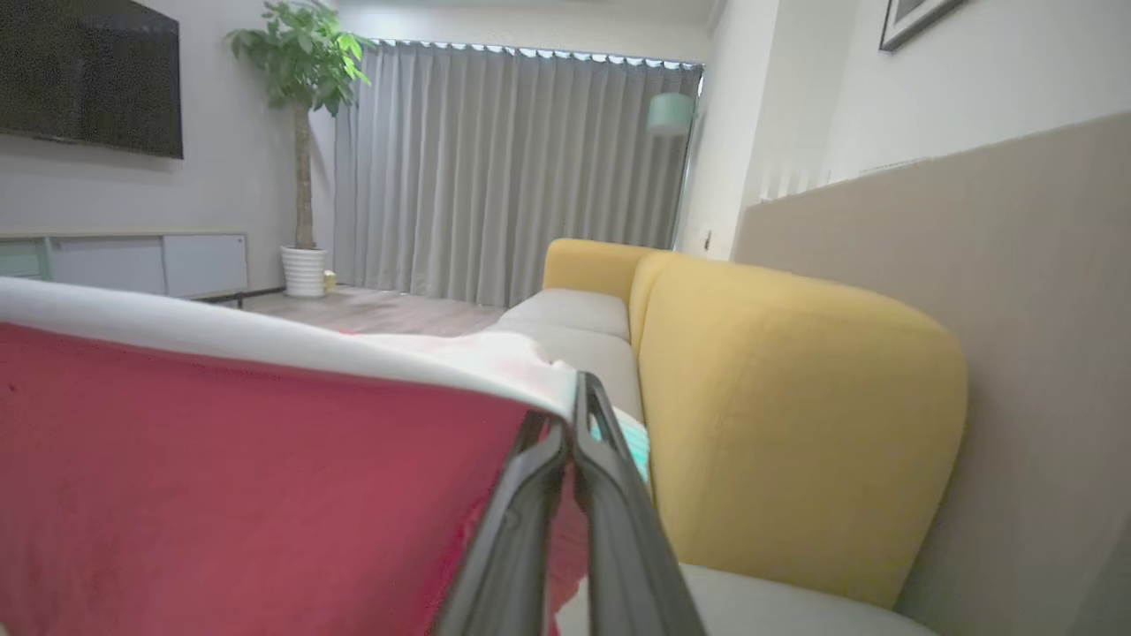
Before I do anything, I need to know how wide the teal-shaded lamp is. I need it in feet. 1.0 feet.
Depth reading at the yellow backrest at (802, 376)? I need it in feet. 1.6 feet.
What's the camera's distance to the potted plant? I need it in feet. 9.1 feet.
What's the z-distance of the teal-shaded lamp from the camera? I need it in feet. 9.5 feet.
